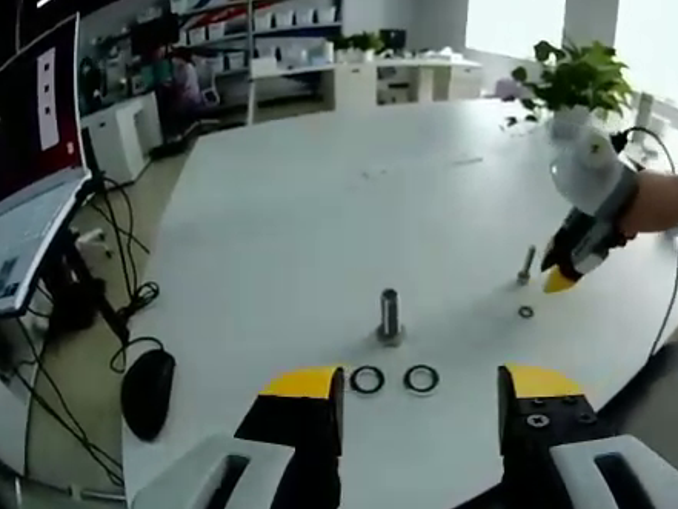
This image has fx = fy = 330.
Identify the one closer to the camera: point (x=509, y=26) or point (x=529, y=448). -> point (x=529, y=448)
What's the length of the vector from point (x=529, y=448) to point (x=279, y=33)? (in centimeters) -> around 547.4 centimeters
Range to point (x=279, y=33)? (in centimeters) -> around 419.1 centimeters
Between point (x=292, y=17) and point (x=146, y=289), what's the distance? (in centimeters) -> around 514.3 centimeters
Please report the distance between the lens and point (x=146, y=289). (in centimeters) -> around 43.7 centimeters
